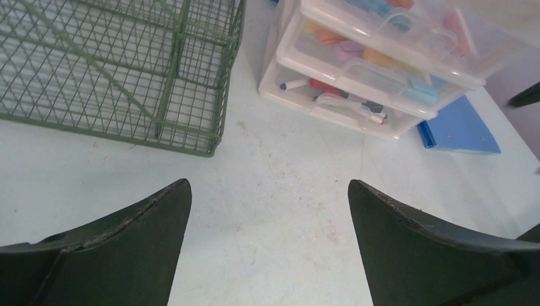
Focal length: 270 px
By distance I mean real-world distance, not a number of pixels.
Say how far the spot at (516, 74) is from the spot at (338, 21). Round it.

59 cm

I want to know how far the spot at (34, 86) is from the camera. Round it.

27 cm

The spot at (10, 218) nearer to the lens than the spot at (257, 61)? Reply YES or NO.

YES

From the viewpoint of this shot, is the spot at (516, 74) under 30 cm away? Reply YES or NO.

NO

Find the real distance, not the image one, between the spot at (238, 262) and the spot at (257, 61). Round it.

27 cm

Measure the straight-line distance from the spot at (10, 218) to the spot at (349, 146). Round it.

37 cm

